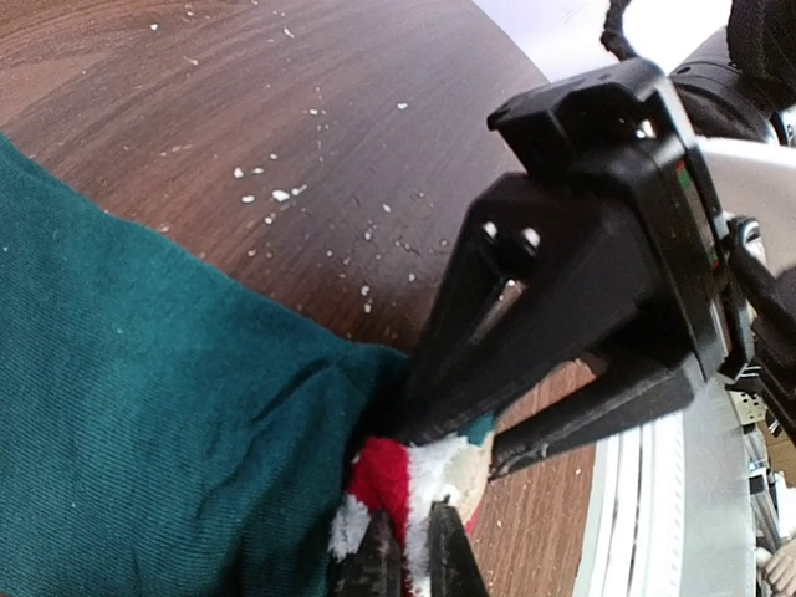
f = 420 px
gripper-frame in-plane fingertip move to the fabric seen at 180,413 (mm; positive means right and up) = -48, 35
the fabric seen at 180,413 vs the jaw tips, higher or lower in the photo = higher
